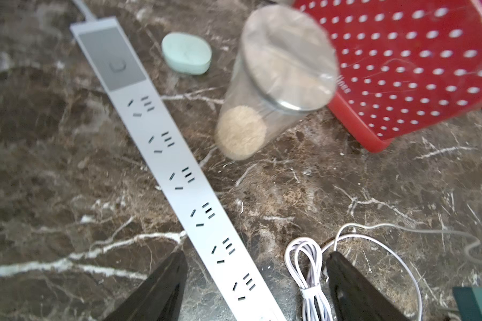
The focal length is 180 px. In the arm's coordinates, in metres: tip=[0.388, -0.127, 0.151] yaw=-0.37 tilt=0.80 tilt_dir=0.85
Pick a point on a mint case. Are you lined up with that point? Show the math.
Mint case: at (185, 53)
Where the gripper would land if it went straight down: (221, 237)
Gap right in the image ≈ -0.054 m
Gap up in the image ≈ 0.205 m
Image right, in the arm's axes = (cos(yaw), sin(yaw)) = (cos(-0.37), sin(-0.37)) = (0.932, -0.362)
Image up, in the arm's axes = (-sin(yaw), cos(yaw)) = (0.362, 0.932)
Move = gap right × image right + gap up × image up = -0.054 × (0.932, -0.362) + 0.205 × (0.362, 0.932) = (0.024, 0.211) m
Goal = tip + move = (0.388, -0.127) + (0.024, 0.211) = (0.412, 0.084) m
Length of the move = √(0.024² + 0.211²) = 0.212 m
Lined up (within 0.02 m)? 0.212 ≥ 0.02, so no
